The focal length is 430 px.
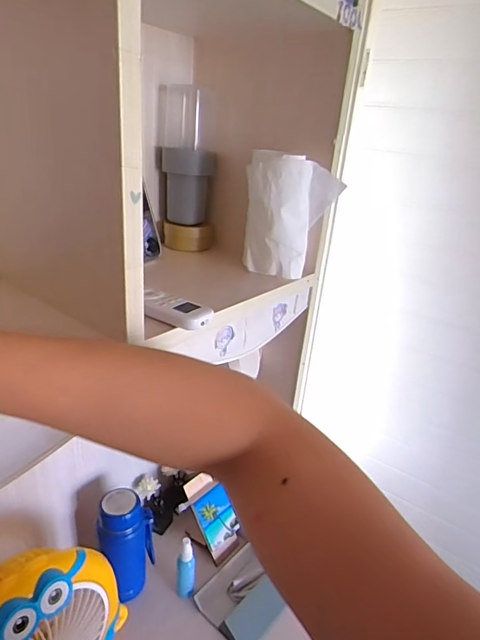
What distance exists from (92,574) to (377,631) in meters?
0.477

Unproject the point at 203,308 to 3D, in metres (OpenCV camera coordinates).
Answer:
(-0.035, -0.011, 0.421)

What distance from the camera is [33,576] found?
1.694 feet

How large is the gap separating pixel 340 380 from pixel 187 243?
1198mm

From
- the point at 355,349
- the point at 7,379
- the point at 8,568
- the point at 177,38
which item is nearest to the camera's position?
the point at 7,379

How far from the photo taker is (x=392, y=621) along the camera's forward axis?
0.782 ft

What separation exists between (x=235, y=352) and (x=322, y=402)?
1407 millimetres

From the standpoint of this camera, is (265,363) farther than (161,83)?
Yes

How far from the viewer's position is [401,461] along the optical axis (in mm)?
1576

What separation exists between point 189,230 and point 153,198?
0.076m

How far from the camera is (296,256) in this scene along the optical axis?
57.3 centimetres

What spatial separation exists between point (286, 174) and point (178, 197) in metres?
0.197

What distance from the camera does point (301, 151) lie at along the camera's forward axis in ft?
1.912

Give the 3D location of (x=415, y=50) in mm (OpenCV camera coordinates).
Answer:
(473, -725, 1151)

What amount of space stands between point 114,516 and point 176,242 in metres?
0.453

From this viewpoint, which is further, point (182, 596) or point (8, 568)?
point (182, 596)

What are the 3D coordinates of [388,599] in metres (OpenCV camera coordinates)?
(0.084, 0.158, 0.242)

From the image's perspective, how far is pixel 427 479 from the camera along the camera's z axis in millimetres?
1532

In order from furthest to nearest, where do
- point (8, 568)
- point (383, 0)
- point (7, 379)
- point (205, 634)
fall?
point (383, 0)
point (205, 634)
point (8, 568)
point (7, 379)

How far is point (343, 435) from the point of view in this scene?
173.6cm

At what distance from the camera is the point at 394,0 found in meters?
1.212

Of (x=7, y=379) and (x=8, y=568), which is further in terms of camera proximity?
(x=8, y=568)

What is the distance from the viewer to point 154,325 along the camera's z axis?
0.414m
